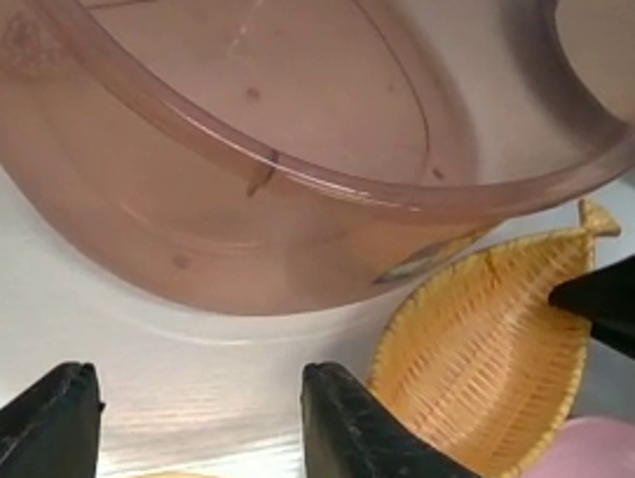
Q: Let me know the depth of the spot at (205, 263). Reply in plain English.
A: The distance between the lens and the spot at (205, 263) is 43.1 centimetres.
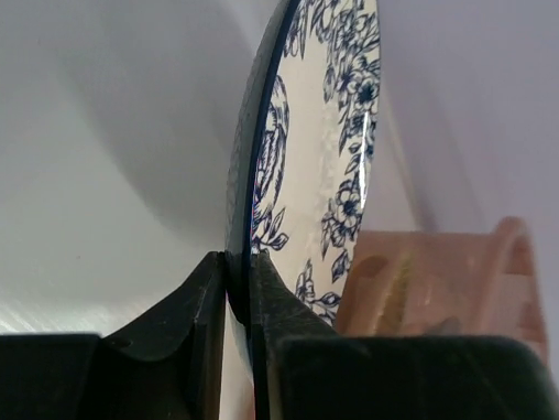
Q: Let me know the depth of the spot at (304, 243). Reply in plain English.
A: The distance between the lens and the spot at (304, 243) is 19.7 centimetres.
